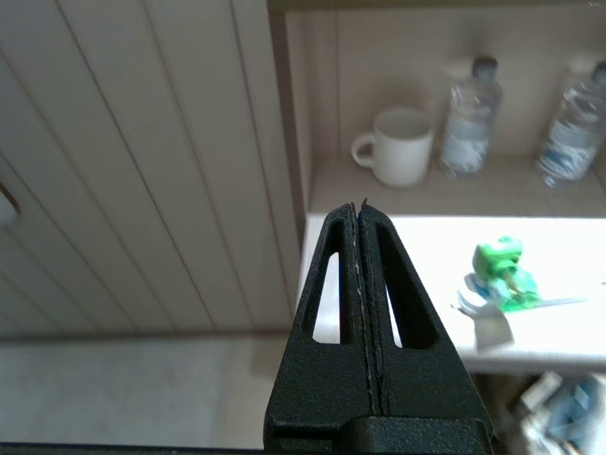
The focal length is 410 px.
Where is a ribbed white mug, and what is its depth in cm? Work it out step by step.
Pixel: (402, 133)
Opposite edges: (375, 176), (425, 113)
Apparent size = √((425 - 375)² + (176 - 113)²) = 80 px
Real size ≈ 12.2 cm
Distance = focal length × real size / apparent size = 410 × 12.2 / 80 = 62.5 cm
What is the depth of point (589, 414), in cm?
102.8
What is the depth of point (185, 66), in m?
0.637
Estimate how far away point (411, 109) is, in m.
0.638
